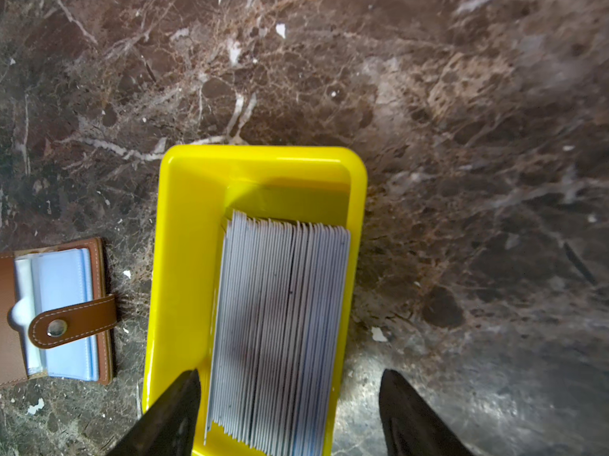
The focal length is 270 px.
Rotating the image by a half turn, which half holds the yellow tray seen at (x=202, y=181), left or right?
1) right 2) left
1

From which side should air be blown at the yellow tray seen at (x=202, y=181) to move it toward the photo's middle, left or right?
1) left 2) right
1

